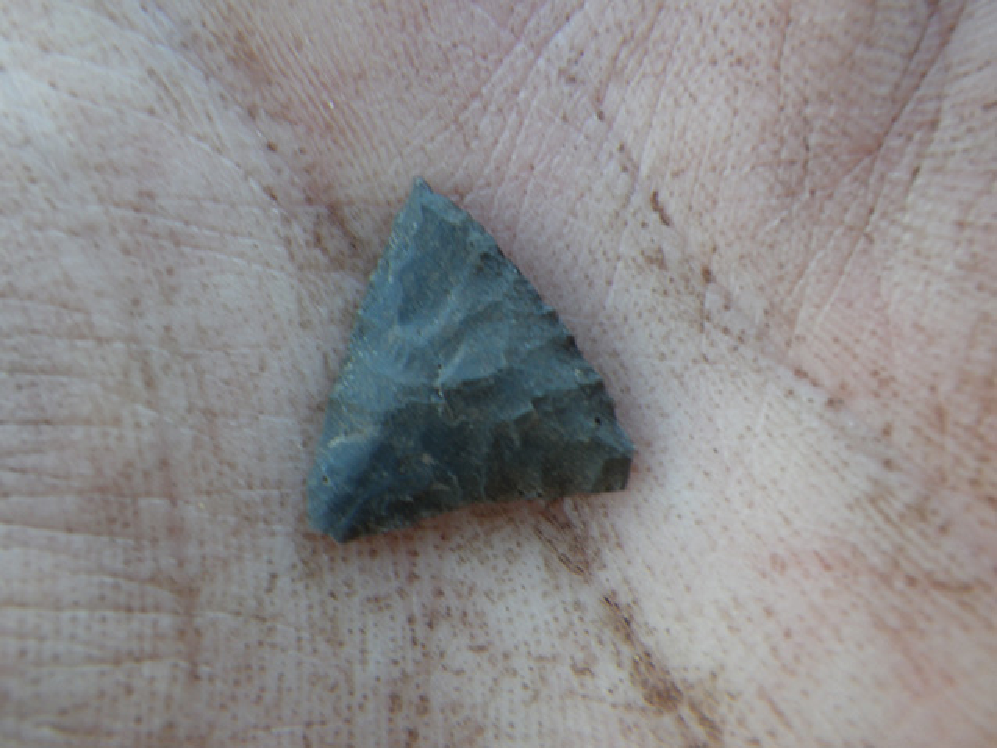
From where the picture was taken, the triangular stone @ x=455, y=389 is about 6.3 cm away.
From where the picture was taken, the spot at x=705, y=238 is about 6.8 cm away.
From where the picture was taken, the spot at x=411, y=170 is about 7.1 cm away.
